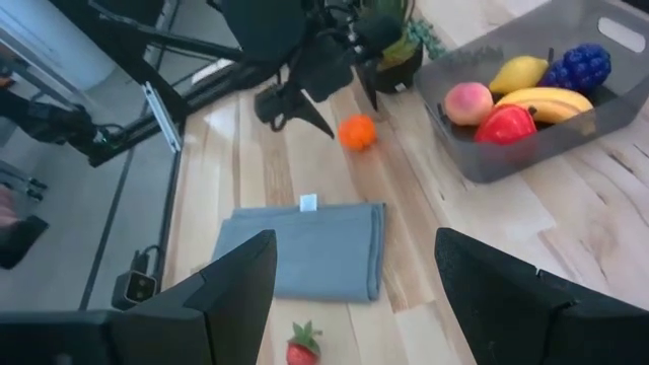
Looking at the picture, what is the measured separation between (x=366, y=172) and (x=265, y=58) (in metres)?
0.215

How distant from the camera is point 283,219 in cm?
44.1

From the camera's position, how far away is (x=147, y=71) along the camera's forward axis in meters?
0.656

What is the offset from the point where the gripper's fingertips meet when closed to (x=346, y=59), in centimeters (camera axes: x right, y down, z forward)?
(0.8, -13.6, 19.9)

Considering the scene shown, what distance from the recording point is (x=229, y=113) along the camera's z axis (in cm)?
67.5

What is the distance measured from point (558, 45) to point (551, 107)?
0.108 m

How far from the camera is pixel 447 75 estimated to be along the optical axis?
0.397 m

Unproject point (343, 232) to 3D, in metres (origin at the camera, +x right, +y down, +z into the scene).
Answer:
(0.020, 0.056, 0.388)

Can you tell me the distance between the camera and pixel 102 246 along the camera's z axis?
6.885 ft

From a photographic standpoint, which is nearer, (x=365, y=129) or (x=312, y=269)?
(x=312, y=269)

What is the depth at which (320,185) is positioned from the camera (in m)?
0.460

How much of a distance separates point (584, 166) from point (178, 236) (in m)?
0.544

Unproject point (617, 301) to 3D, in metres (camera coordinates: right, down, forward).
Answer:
(0.054, 0.022, 0.061)

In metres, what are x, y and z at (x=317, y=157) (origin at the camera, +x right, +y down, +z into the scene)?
(-0.013, -0.040, 0.493)

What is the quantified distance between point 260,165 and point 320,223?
0.184 metres

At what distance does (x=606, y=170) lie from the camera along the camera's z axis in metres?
0.316

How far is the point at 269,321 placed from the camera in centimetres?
37.8

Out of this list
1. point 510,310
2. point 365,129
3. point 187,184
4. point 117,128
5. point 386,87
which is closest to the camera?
point 510,310

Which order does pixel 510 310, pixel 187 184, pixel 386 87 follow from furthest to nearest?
1. pixel 187 184
2. pixel 386 87
3. pixel 510 310

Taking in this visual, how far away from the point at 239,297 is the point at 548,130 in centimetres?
33.3

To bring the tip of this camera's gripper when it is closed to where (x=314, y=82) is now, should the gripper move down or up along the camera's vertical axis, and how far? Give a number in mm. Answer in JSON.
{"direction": "up", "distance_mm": 117}

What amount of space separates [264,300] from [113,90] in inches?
172.34

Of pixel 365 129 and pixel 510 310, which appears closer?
pixel 510 310

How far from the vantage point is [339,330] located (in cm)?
34.0

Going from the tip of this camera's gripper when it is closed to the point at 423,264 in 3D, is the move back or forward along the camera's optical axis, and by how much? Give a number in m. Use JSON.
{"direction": "forward", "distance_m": 0.232}

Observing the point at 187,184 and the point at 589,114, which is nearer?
the point at 589,114

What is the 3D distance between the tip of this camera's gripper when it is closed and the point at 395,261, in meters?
0.262
